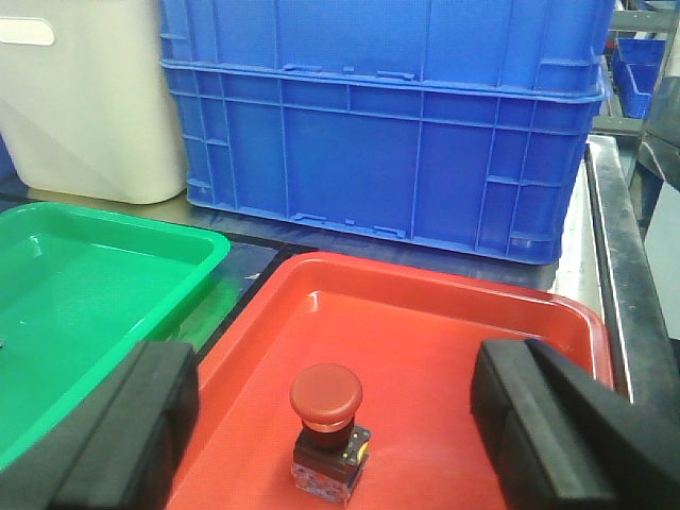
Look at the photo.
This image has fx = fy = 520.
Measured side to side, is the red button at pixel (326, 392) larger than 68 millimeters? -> Nope
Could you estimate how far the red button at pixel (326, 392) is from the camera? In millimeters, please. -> About 272 millimeters
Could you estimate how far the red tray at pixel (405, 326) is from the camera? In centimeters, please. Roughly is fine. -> About 43 centimeters
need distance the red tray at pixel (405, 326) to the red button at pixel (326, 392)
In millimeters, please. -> About 168 millimeters
